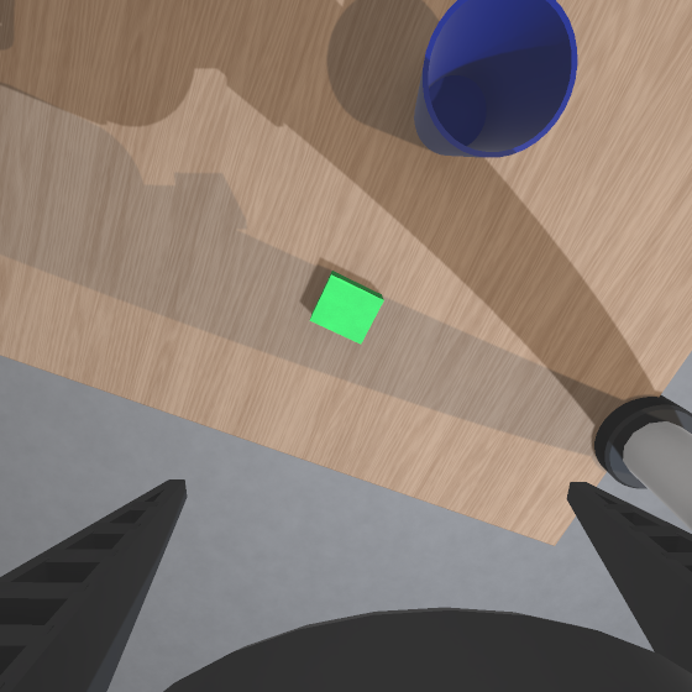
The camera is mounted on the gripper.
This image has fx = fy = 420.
(1) Give the depth of the block at <346, 308> relative to the camera. Use cm. Round it.
Solution: approx. 34 centimeters
(2) Is the cup at <494, 77> or is the point at <360, 355> the farther one from the camera?
Solution: the point at <360, 355>
(3) From the camera, how far is the point at <446, 379> (cm)? Round it.
Solution: approx. 39 centimeters
(4) How far from the camera would you say the point at <284, 509> is (cm)? Round it.
Solution: approx. 130 centimeters
(5) Based on this photo, what's the distance between the block at <346, 308> and the cup at <494, 77> (cm)? Round it.
Solution: approx. 19 centimeters
(6) What distance separates the point at <183, 655> from the camera (cm)? Round it.
Solution: approx. 150 centimeters
(7) Compute the depth of the point at <174, 98> in camera coordinates. Use cm. Round it.
Solution: approx. 32 centimeters
(8) Distance of the point at <598, 58> from the lens (cm)? Round it.
Solution: approx. 31 centimeters
